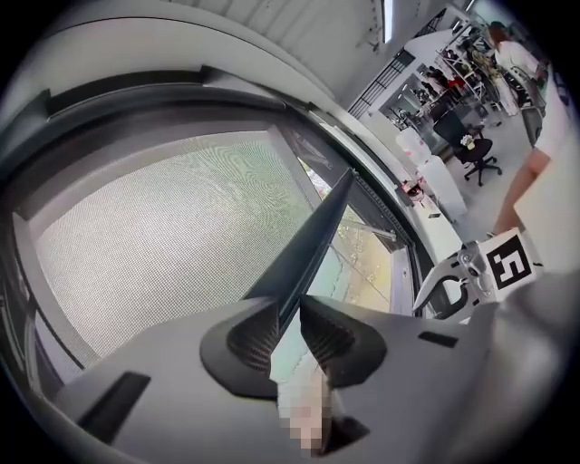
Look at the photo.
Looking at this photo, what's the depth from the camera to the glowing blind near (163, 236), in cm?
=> 21
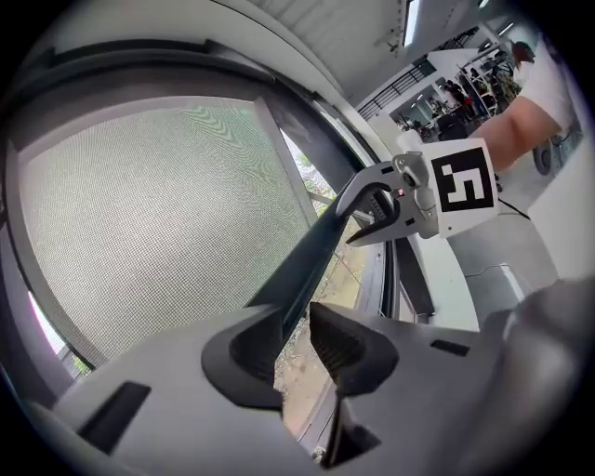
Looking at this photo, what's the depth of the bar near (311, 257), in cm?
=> 14
